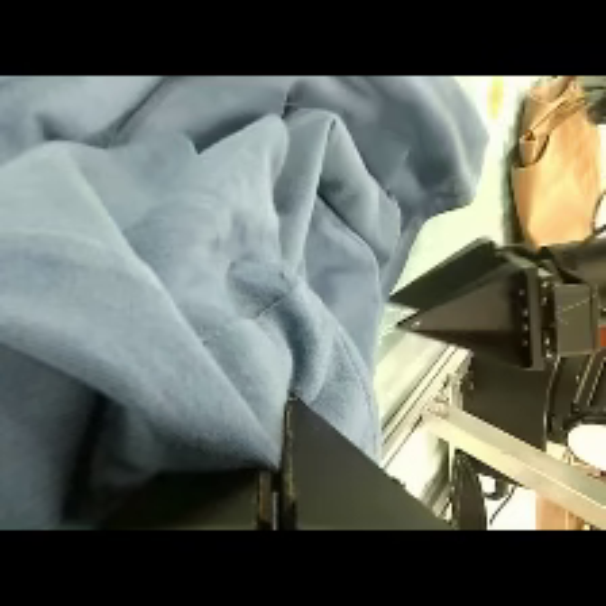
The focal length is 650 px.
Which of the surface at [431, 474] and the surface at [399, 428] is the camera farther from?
the surface at [431, 474]
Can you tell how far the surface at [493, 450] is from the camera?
19.3 in
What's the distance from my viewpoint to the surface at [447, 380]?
21.6 in
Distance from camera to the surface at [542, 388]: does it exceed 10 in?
yes
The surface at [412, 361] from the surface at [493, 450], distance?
3.6 in
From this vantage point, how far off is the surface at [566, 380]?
20.3 in
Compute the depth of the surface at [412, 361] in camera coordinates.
19.2 in
